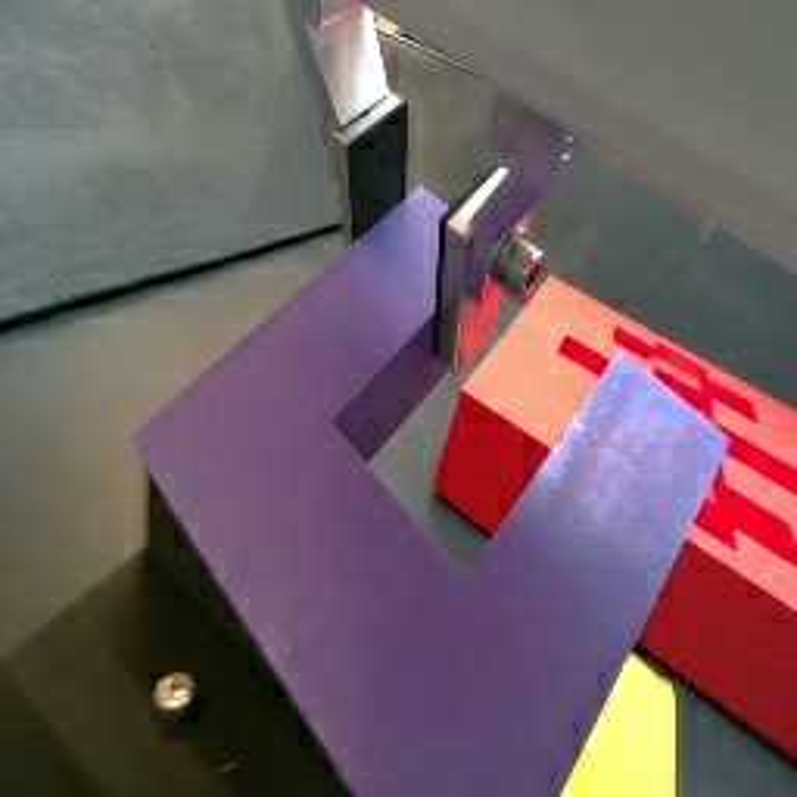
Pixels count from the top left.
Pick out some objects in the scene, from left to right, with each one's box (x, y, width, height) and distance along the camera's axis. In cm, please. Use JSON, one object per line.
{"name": "metal screw", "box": [153, 672, 43, 50], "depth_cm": 14.9}
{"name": "red block", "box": [436, 277, 361, 480], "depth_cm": 21.3}
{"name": "metal screw", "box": [492, 230, 56, 75], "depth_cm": 16.6}
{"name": "yellow block", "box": [564, 657, 112, 140], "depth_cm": 15.3}

